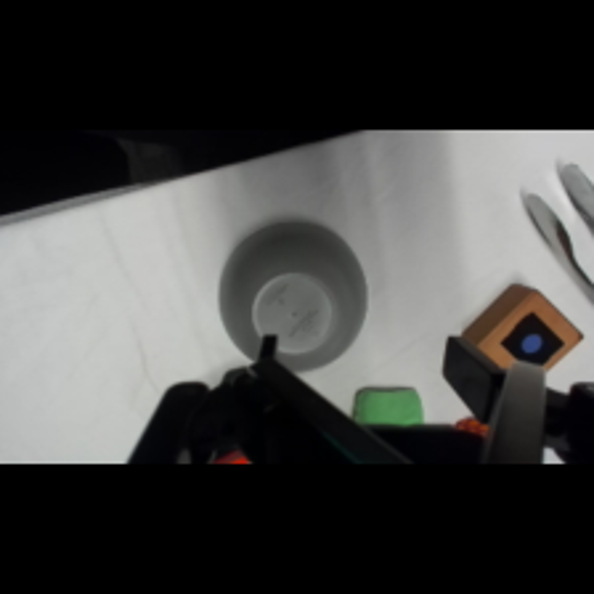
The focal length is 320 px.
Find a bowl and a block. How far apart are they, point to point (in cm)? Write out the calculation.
Bowl: at (293, 293), depth ≈ 31.4 cm
Block: at (523, 338), depth ≈ 36.0 cm
Difference in the image plane ≈ 26.3 cm
Depth difference = 36.0 - 31.4 = 4.6 cm
Total distance = sqrt(difference in the image plane^2 + depth difference^2) = sqrt(26.3^2 + 4.6^2) = 26.7 cm
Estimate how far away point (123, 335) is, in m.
0.384
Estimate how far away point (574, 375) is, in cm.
41.5
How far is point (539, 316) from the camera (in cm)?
35.4
